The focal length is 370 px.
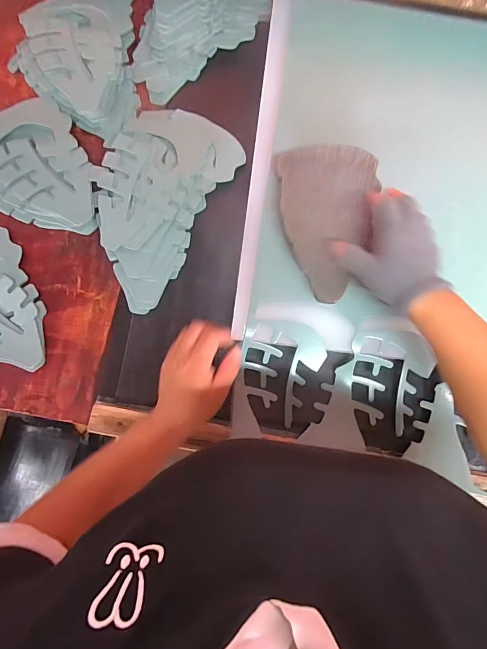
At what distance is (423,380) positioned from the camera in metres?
0.433

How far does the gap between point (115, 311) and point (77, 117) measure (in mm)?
272

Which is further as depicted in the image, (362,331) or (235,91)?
(235,91)

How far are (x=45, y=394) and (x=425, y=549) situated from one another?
44.1 centimetres

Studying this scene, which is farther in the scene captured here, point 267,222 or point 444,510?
point 267,222

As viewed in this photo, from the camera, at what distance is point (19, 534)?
11.32 inches

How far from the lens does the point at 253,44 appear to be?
53.5 cm

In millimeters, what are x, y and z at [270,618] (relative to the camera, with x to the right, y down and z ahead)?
(12, 130, 156)

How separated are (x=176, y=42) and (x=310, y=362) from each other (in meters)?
0.480

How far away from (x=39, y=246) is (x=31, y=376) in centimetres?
17.2

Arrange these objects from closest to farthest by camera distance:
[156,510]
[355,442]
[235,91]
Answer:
[156,510]
[355,442]
[235,91]

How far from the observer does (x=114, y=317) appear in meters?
0.480

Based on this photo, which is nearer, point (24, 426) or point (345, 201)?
point (345, 201)

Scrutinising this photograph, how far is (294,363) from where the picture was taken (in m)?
0.440

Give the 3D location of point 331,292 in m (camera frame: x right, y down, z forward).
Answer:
(0.103, -0.036, 0.422)

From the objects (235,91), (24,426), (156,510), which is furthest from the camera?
(24,426)

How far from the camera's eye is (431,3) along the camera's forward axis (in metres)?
0.477

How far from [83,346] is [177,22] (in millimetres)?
463

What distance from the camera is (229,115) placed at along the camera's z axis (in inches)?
20.42

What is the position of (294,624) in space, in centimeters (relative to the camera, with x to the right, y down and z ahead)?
(2.2, 12.9, 15.1)

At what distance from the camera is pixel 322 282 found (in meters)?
0.424

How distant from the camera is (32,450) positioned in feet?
3.536

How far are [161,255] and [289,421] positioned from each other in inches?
10.27
